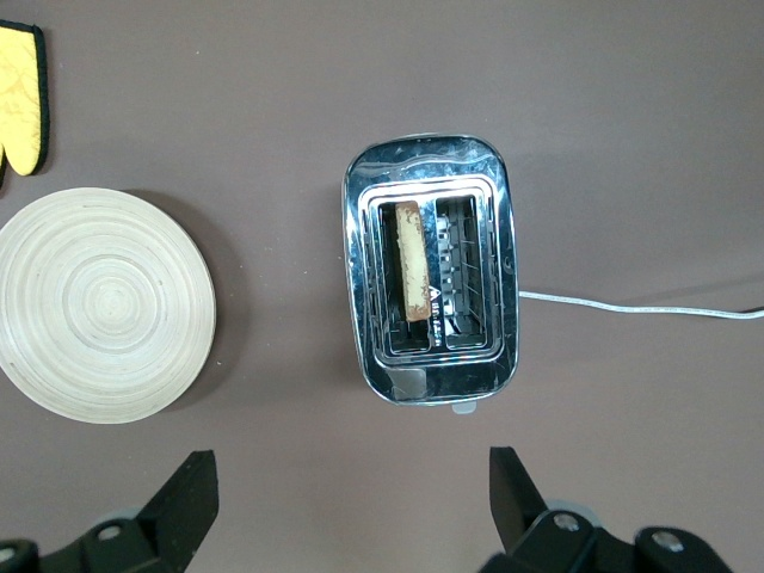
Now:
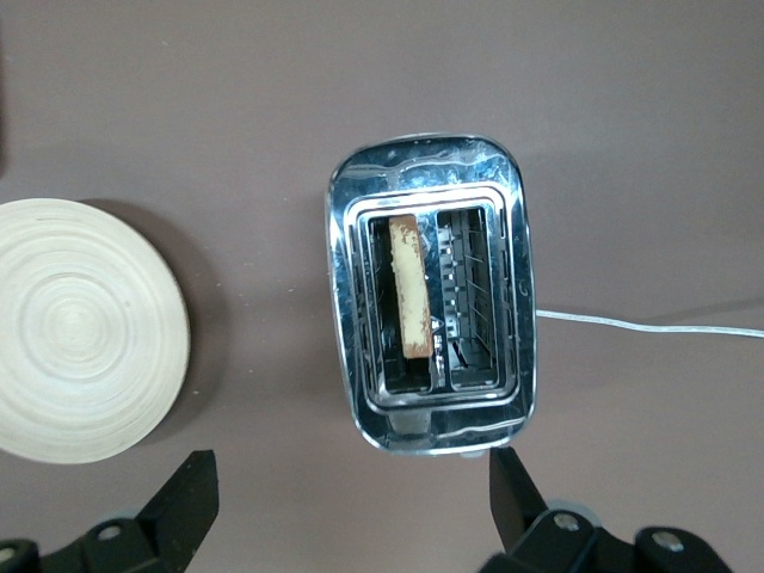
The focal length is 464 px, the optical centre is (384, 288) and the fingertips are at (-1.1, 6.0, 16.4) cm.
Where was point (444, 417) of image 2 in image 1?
[440, 372]
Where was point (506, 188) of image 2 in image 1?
[494, 179]
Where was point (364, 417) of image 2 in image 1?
[372, 372]
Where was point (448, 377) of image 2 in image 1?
[444, 340]
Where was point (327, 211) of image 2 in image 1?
[343, 198]
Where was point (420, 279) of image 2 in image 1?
[421, 251]
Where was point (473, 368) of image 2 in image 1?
[465, 334]
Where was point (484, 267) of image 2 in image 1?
[475, 248]
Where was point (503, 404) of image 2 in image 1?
[490, 361]
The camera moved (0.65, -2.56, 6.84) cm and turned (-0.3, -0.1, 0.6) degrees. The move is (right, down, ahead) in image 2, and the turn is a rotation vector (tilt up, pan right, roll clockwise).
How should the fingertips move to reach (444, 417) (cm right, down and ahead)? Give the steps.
Same point in image 1: (440, 372)
Lens distortion: small
With the camera's turn undone = (440, 372) rotated by (0.3, 0.1, -0.6) degrees = (442, 369)
Parallax in y = 369 - 417 = -48 px
Pixels from centre = 369 - 288 = 81 px
Depth = (focal length * move down - pixels from centre * move ahead) / parallax = (464 * (-2.56) - 81 * 6.84) / (-48) = (-1187.84 - 554.04) / (-48) = -1741.88 / (-48) = 36.3 cm
Right of the camera = (x - centre x) * depth / focal length = (444 - 384) * 36.3 / 464 = 4.7 cm
Down from the camera = (y - centre y) * depth / focal length = (417 - 288) * 36.3 / 464 = 10.1 cm
Offset = (right, down, depth) - fingertips = (4.7, 10.1, 36.3) - (-1.1, 6.0, 16.4) = (5.8, 4.1, 19.9) cm
Is that point where the fingertips would close? no
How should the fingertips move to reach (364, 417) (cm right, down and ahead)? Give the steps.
Same point in image 1: (372, 372)
Lens distortion: small
With the camera's turn undone = (372, 372) rotated by (0.3, 0.1, -0.6) degrees = (374, 370)
Parallax in y = 370 - 417 = -47 px
Pixels from centre = 370 - 288 = 82 px
Depth = (focal length * move down - pixels from centre * move ahead) / parallax = (464 * (-2.56) - 82 * 6.84) / (-47) = (-1187.84 - 560.88) / (-47) = -1748.72 / (-47) = 37.2 cm
Right of the camera = (x - centre x) * depth / focal length = (364 - 384) * 37.2 / 464 = -1.6 cm
Down from the camera = (y - centre y) * depth / focal length = (417 - 288) * 37.2 / 464 = 10.3 cm
Offset = (right, down, depth) - fingertips = (-1.6, 10.3, 37.2) - (-1.1, 6.0, 16.4) = (-0.5, 4.3, 20.8) cm
Is that point where the fingertips would close? no
